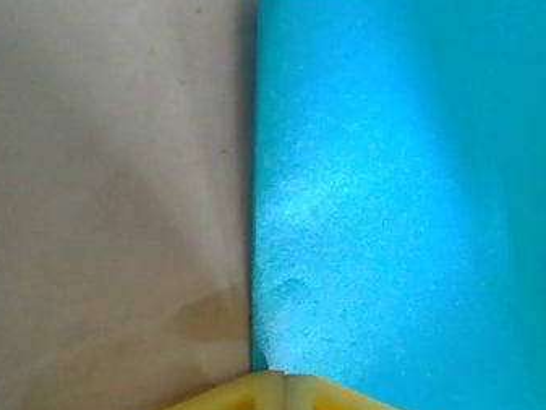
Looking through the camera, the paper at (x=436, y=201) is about 10.3 cm away.
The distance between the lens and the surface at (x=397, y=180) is 9.5 cm.
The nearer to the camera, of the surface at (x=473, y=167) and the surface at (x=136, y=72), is the surface at (x=136, y=72).
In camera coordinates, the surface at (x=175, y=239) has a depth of 7.6 cm.
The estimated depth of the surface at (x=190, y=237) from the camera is 7.7 cm.
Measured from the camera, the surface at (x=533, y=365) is 14.1 cm away.
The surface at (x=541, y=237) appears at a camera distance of 12.8 cm.
